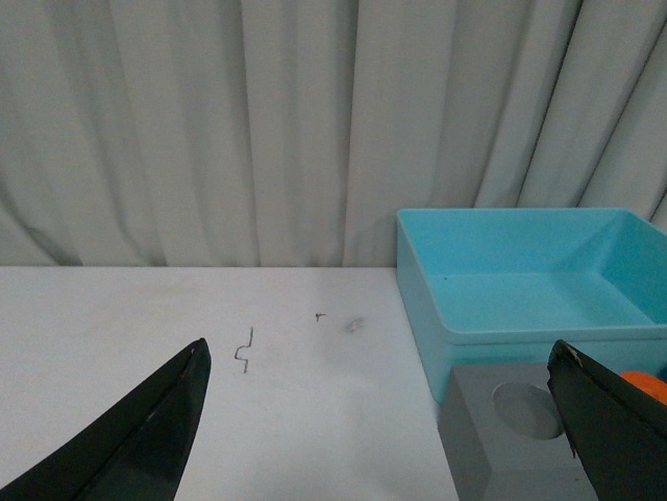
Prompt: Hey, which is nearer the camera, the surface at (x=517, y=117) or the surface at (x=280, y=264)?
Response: The surface at (x=517, y=117)

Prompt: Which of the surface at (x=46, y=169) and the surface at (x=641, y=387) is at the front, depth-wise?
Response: The surface at (x=641, y=387)

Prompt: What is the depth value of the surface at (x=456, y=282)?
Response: Approx. 0.573 m

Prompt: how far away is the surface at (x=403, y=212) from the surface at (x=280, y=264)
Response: Approx. 0.193 m

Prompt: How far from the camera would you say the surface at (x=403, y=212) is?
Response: Approx. 0.533 m

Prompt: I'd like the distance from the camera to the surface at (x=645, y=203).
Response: Approx. 0.560 m

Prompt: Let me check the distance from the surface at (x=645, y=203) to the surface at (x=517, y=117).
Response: Approx. 0.244 m

